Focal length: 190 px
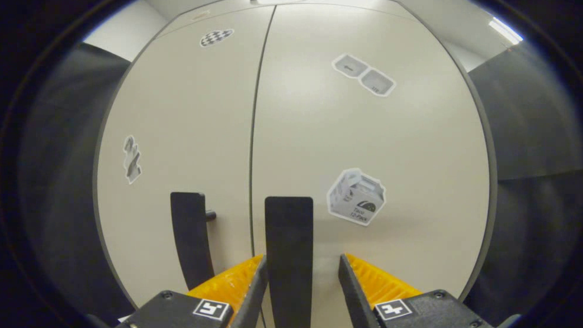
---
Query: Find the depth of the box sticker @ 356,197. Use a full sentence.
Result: The estimated depth of the box sticker @ 356,197 from the camera is 14.2 cm.
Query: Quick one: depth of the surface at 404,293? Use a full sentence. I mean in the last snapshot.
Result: From the lens, the surface at 404,293 is about 6.4 cm away.
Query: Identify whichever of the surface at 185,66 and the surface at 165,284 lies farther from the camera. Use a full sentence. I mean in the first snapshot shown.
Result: Ranking the surface at 185,66 and the surface at 165,284 by depth, the farther comes out as the surface at 185,66.
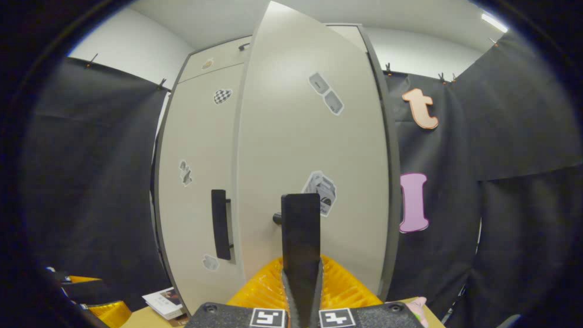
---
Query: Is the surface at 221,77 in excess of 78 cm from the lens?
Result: no
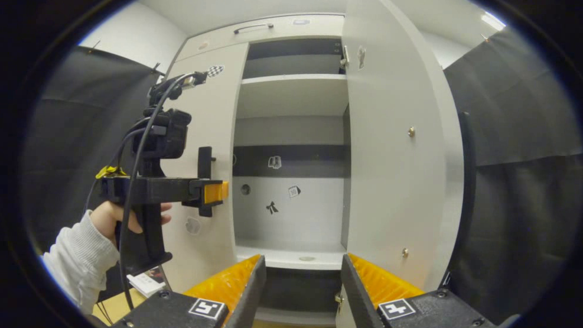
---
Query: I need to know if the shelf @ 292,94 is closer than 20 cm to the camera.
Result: no
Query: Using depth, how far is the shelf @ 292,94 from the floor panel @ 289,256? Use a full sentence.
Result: A straight line from the shelf @ 292,94 to the floor panel @ 289,256 would be 46.2 cm long.
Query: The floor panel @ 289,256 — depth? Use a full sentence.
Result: Seen from the camera, the floor panel @ 289,256 lies at a depth of 41.5 cm.
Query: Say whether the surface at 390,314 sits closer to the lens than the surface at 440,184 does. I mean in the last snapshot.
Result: yes
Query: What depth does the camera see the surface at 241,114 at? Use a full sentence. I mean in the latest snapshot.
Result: The camera is separated from the surface at 241,114 by 59.7 cm.
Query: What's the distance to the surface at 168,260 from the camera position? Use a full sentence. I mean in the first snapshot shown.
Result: In camera coordinates, the surface at 168,260 has a depth of 14.8 cm.
